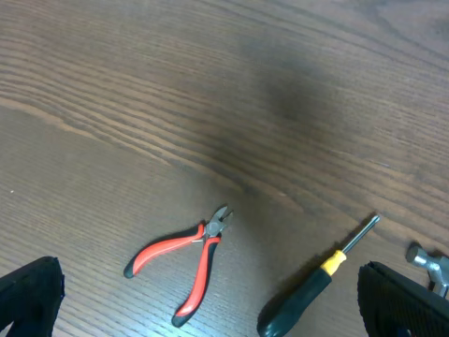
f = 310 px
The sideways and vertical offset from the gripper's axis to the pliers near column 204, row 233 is 6mm to the left and 104mm down.
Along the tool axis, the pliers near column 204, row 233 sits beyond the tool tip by 154mm.
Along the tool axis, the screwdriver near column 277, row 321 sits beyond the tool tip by 99mm.
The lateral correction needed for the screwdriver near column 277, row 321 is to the right.
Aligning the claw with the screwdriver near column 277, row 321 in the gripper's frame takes 55mm to the right and 152mm down.
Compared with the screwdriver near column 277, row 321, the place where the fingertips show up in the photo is higher.
